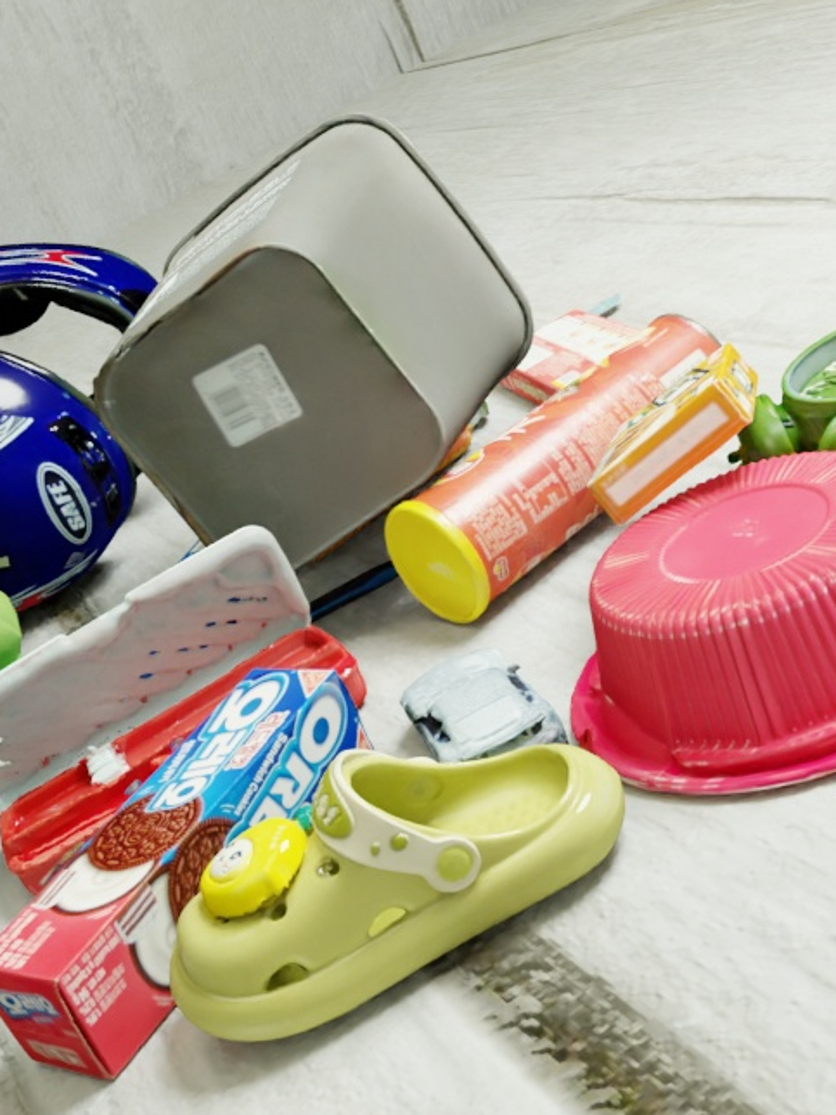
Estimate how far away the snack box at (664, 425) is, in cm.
75.7
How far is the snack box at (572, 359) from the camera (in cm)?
107.3
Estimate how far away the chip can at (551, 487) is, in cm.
86.6
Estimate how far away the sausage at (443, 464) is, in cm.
102.7
